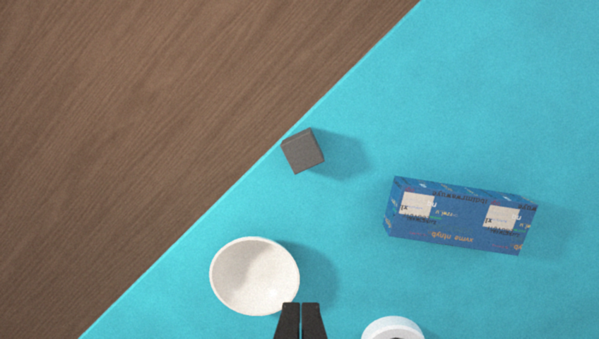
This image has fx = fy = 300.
| the bowl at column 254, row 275 offset left or right of the gripper (centimeters; positive means left) | 6 |
| forward reach from the jaw tips to the block at column 302, row 150 (centimeters) | 20 |
| the box at column 458, row 215 horizontal side vs hand | right |
| lateral and vertical end effector move to the block at column 302, row 150 (centimeters; use signs: + is left and up) | (0, 4) |
| required lateral move for point column 470, row 313 | right |
| fingertips to the bowl along approach axis (centimeters) | 23 |
| fingertip approach distance the box at column 458, row 215 (centimeters) | 20 |
